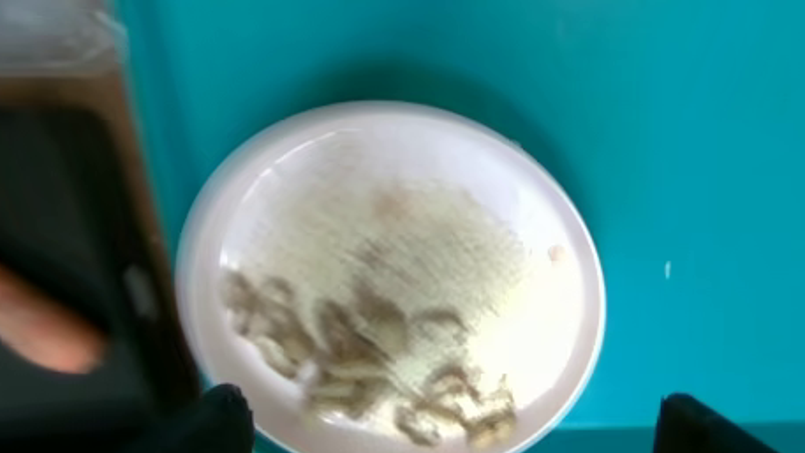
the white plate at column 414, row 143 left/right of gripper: left
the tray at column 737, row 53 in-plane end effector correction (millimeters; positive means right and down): 115, -29
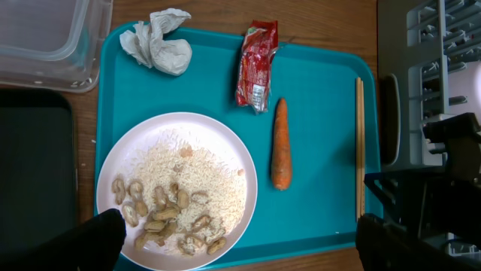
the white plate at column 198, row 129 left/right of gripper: left
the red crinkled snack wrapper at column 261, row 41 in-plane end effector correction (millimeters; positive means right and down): 28, -42
